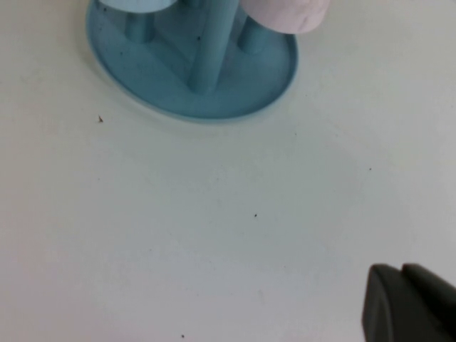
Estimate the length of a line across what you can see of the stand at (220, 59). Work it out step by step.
Real size ~ 17.9 cm
Edges: (97, 59), (297, 59)
Size in the image = 297 - 97 = 200 px
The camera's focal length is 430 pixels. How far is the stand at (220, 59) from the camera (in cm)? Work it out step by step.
Distance from the camera = focal length * real size / size in the image = 430 * 17.9 / 200 = 38.5 cm
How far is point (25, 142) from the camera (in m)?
0.310
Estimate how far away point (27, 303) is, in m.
0.266
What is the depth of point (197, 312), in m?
0.289
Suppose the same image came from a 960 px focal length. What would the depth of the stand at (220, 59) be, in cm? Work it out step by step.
Distance from the camera = focal length * real size / size in the image = 960 * 17.9 / 200 = 85.9 cm
